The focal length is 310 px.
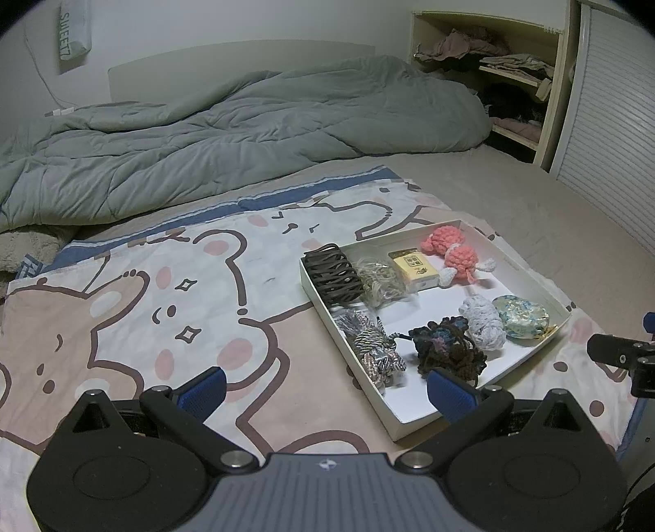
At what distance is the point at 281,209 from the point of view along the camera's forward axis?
59.6cm

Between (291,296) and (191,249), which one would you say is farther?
(191,249)

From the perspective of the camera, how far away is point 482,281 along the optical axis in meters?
0.460

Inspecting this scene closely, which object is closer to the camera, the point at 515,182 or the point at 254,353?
the point at 254,353

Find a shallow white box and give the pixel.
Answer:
(528, 270)

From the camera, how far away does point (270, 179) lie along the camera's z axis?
743mm

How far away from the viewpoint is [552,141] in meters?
0.805

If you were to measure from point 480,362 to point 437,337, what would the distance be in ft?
0.202

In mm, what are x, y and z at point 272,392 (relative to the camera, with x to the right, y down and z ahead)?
(-60, 103, 325)

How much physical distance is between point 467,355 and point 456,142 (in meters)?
0.974

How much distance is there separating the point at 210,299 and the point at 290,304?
0.389 ft

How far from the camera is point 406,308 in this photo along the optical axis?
16.47 inches

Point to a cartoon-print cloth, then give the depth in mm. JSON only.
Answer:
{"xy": [164, 295], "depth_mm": 426}

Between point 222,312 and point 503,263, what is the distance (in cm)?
44.9

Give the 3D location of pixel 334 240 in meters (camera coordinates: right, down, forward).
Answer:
(0.013, -0.105, 0.534)

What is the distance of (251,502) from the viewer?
47 mm

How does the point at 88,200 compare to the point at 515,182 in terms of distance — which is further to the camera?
the point at 515,182

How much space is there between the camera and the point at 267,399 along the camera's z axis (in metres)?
0.318

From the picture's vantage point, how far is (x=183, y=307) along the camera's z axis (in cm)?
40.7
